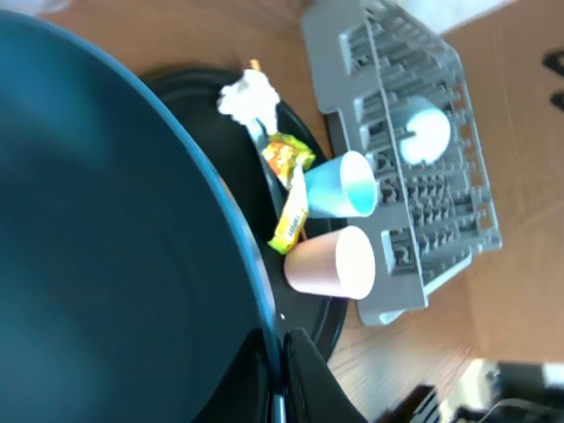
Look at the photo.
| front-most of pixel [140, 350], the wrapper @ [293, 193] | pixel [140, 350] |
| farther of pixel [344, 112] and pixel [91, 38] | pixel [344, 112] |
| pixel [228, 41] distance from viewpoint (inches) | 17.8 |
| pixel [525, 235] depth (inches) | 34.4 |
